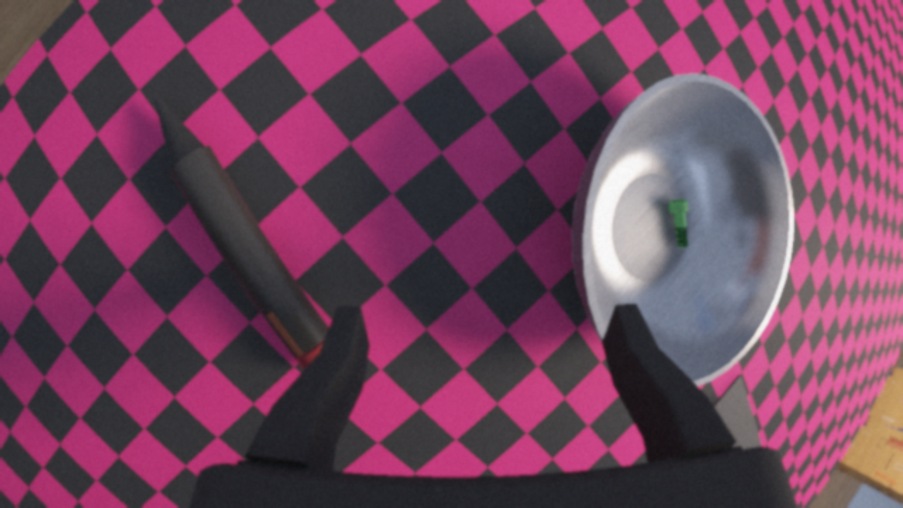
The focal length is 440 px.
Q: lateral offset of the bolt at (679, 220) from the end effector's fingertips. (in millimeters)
Right: 94 millimeters.

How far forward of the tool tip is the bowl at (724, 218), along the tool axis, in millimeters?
75 millimeters.

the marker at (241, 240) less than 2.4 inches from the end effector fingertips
No.

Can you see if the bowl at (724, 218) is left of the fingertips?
No.

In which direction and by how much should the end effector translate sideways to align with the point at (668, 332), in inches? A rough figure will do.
Right: 4 inches.

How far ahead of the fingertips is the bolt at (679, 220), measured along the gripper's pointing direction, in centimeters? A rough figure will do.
7 centimeters.

